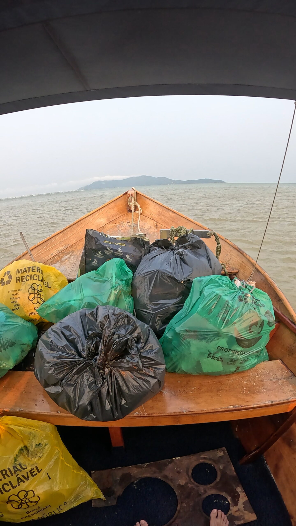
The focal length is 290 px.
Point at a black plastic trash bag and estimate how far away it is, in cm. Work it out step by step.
Location: (100, 363)
Edges: (35, 360), (164, 366)
Apparent span = √((164 - 35)² + (366 - 360)²) = 129 px
Physical span ≈ 47.4 cm
Depth = focal length · physical span / apparent span = 290 · 47.4 / 129 = 106.6 cm
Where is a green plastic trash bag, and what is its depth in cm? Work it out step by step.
Location: (219, 328)
Edges: (165, 360), (269, 299)
Apparent span = √((269 - 165)² + (360 - 299)²) = 121 px
Physical span ≈ 52.2 cm
Depth = focal length · physical span / apparent span = 290 · 52.2 / 121 = 125.1 cm
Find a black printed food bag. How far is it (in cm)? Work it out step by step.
Location: (111, 250)
Edges: (82, 253), (148, 247)
Apparent span = √((148 - 82)² + (253 - 247)²) = 66 px
Physical span ≈ 41.5 cm
Depth = focal length · physical span / apparent span = 290 · 41.5 / 66 = 182.3 cm
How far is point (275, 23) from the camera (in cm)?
74.7
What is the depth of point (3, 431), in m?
1.117
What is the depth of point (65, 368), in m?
1.045
